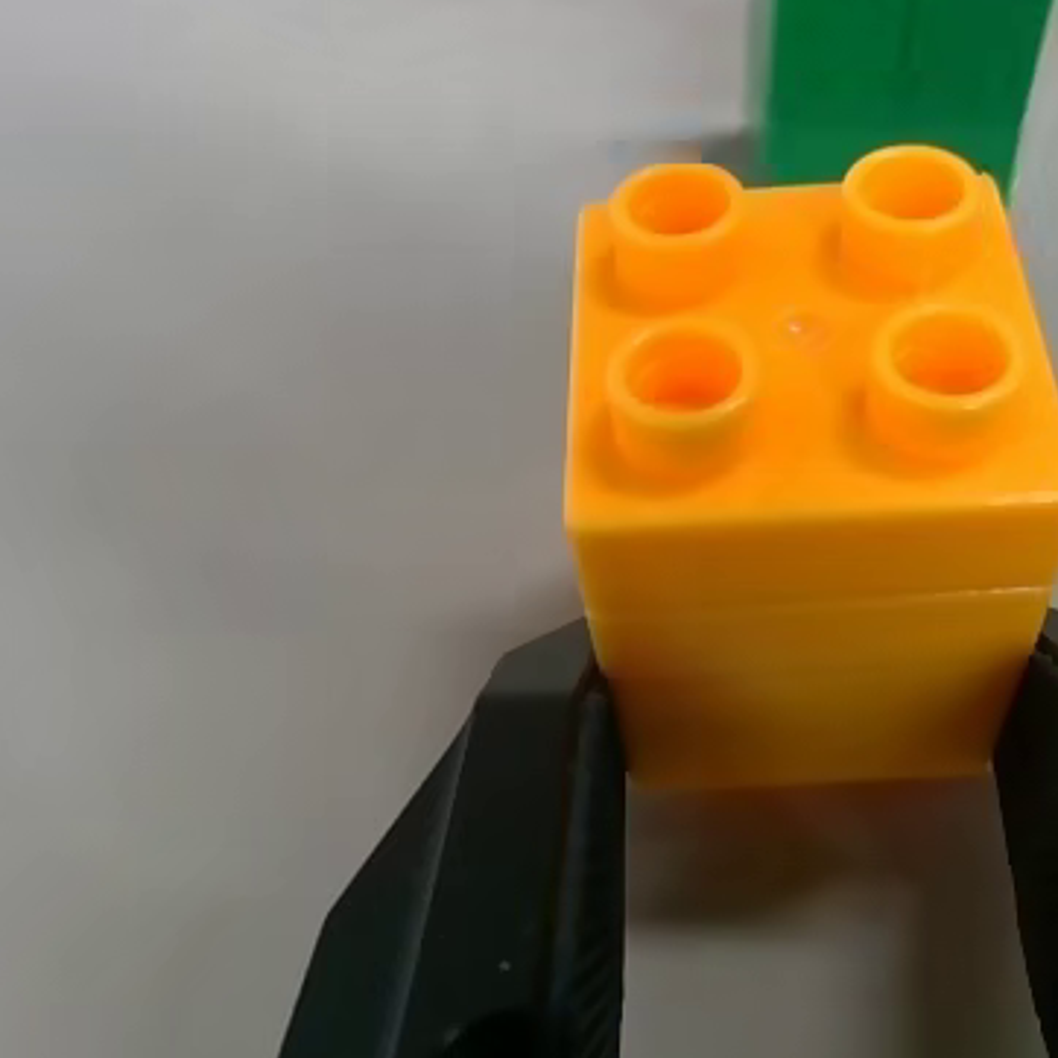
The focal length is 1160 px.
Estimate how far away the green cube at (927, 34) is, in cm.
12.9
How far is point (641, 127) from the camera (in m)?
0.169
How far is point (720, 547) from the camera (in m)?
0.076
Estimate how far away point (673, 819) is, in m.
0.094
